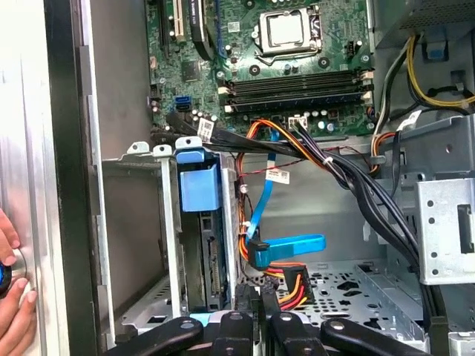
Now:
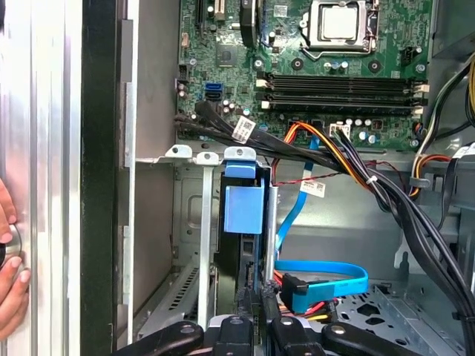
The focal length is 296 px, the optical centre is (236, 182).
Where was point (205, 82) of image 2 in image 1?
[175, 97]
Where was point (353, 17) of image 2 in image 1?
[298, 23]
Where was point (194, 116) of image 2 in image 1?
[167, 128]
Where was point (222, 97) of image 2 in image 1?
[191, 108]
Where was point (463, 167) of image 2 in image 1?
[404, 137]
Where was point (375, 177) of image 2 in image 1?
[330, 158]
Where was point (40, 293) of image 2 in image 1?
[46, 311]
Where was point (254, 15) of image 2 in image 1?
[204, 32]
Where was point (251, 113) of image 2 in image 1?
[219, 118]
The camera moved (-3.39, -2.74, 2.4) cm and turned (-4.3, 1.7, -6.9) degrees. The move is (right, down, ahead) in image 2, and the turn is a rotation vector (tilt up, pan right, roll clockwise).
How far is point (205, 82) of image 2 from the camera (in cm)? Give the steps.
Match in image 1: (175, 97)
Lens distortion: small
Without the rotation = (175, 97) rotated by (4.3, -1.7, 6.9) degrees = (176, 64)
Disparity in x = 176 - 205 = -29 px
Pixels from centre = 176 - 236 = -60 px
Depth = (focal length * move right - pixels from centre * move ahead) / disparity = (296 * (-3.39) - (-60) * 2.4) / (-29) = (-1003.44 - (-144)) / (-29) = -859.44 / (-29) = 29.6 cm
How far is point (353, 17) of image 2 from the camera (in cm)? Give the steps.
Match in image 1: (298, 23)
Lens distortion: small
Without the rotation = (298, 23) rotated by (4.3, -1.7, 6.9) degrees = (312, 3)
Disparity in x = 312 - 353 = -41 px
Pixels from centre = 312 - 236 = 76 px
Depth = (focal length * move right - pixels from centre * move ahead) / disparity = (296 * (-3.39) - 76 * 2.4) / (-41) = (-1003.44 - 182.4) / (-41) = -1185.84 / (-41) = 28.9 cm
